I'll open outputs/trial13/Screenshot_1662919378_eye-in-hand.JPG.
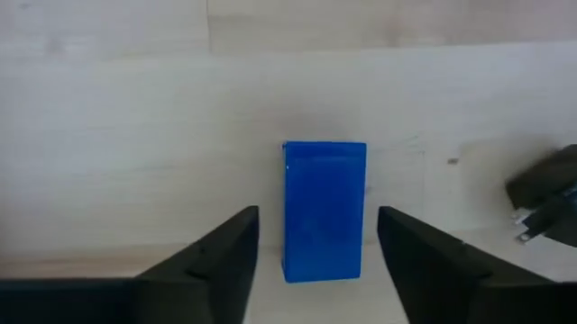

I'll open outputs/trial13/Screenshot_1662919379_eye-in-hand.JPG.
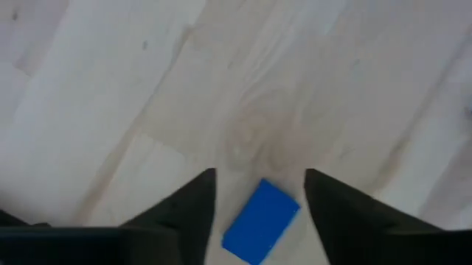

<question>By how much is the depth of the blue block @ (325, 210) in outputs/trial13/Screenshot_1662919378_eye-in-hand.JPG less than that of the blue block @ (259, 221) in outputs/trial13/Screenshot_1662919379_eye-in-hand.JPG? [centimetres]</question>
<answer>7.4</answer>
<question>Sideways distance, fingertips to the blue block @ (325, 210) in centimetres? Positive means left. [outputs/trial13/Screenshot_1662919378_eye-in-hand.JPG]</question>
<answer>-0.3</answer>
